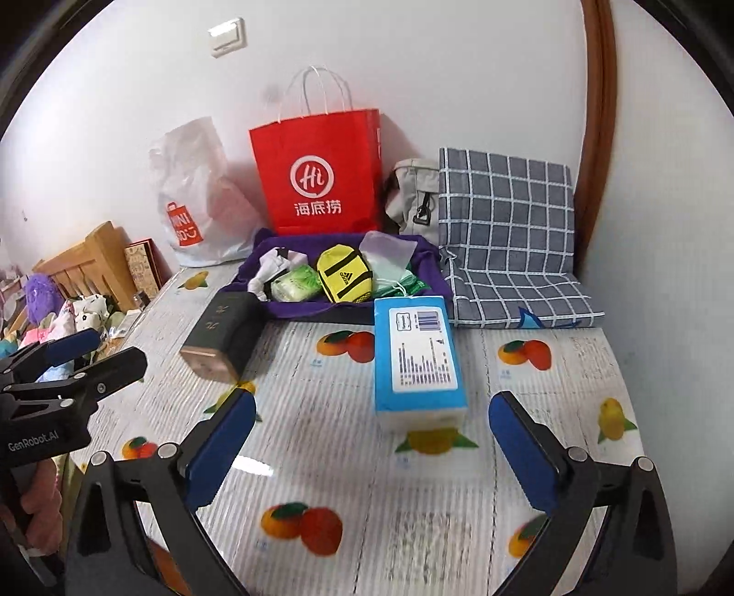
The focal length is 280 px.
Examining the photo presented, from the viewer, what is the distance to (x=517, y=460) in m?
0.078

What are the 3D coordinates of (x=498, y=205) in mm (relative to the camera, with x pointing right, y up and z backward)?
(210, 178, -416)

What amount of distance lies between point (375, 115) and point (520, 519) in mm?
647

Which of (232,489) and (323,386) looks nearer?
(232,489)

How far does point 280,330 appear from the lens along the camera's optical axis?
1.344 feet

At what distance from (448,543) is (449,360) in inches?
7.49

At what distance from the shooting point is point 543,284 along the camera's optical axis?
42.8 cm

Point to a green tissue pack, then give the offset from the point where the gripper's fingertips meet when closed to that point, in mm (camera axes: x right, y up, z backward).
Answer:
(296, 283), offset (-123, 82, -312)

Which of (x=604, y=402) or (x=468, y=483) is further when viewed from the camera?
(x=604, y=402)

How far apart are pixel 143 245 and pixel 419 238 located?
0.882 meters

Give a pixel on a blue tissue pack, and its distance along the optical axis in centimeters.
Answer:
(418,358), 28.7 centimeters

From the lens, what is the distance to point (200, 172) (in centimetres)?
40.6

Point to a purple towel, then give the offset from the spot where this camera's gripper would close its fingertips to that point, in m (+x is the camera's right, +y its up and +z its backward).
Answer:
(285,312), offset (-0.129, 0.036, -0.270)

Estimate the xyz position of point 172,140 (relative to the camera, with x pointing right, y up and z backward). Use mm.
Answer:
(-360, 307, -341)

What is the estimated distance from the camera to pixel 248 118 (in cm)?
48.1

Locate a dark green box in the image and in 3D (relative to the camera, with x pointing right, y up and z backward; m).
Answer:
(220, 337), at (-0.192, -0.032, -0.320)

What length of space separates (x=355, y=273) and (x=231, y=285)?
8.56 inches

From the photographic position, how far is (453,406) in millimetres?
247

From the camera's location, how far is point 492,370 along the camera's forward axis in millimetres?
331

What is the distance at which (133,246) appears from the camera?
0.705m

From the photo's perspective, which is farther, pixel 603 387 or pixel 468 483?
pixel 603 387
